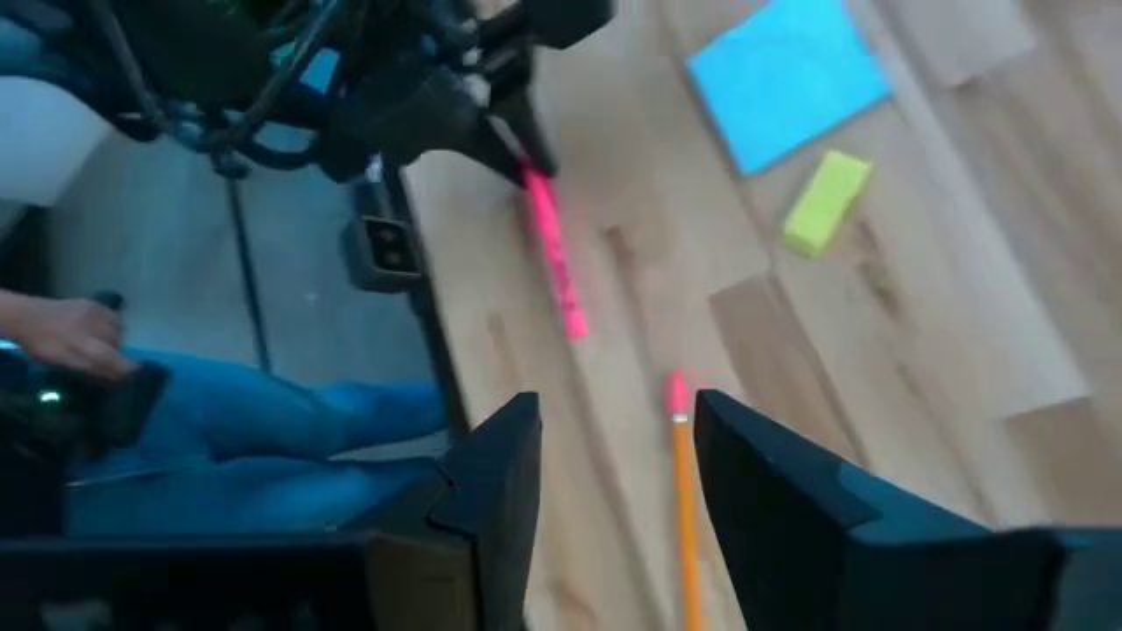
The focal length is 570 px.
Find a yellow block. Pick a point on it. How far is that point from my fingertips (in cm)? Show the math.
Where the fingertips would meet: at (629, 415), depth ~ 10.9 cm
Yellow block: at (838, 181), depth ~ 27.7 cm
Ahead = object depth - fingertip depth = 27.7 - 10.9 = 16.8 cm
Right of the fingertips ~ 11.9 cm
Down from the fingertips ~ -8.6 cm
Total distance = sqrt(ahead**2 + right**2 + down**2) = sqrt(16.8**2 + 11.9**2 + (-8.6)**2) = 22.3 cm
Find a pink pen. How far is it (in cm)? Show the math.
Pixel: (544, 207)
Opposite edges: (532, 167), (577, 336)
Apparent size = sqrt((577 - 532)**2 + (336 - 167)**2) = 175 px
Real size ~ 10.8 cm
Depth = focal length * real size / apparent size = 570 * 10.8 / 175 = 35.2 cm
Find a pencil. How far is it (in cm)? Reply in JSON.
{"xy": [675, 384], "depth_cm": 31.5}
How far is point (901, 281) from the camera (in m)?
0.263
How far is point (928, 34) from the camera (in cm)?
26.3
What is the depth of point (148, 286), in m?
2.539
